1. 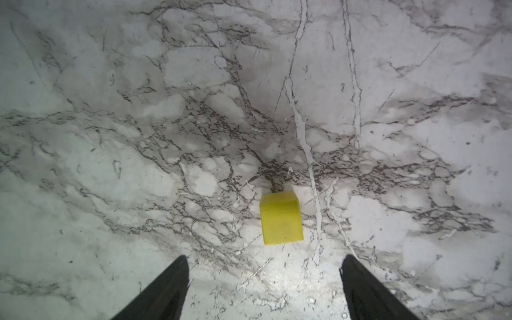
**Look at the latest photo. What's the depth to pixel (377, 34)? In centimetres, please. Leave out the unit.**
14.9

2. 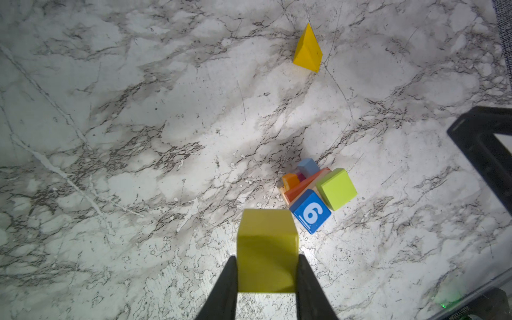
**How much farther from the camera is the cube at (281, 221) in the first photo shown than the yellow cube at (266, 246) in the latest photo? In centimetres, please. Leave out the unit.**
4.8

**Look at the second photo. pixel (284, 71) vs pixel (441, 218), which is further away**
pixel (441, 218)

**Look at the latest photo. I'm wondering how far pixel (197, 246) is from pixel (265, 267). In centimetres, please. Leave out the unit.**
19.2

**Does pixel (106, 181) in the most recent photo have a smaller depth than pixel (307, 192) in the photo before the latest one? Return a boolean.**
False

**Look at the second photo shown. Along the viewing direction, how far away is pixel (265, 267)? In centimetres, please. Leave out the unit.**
8.6

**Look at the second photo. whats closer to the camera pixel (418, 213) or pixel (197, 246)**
pixel (197, 246)

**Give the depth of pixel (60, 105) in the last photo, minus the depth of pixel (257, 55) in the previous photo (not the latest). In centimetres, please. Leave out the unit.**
6.1

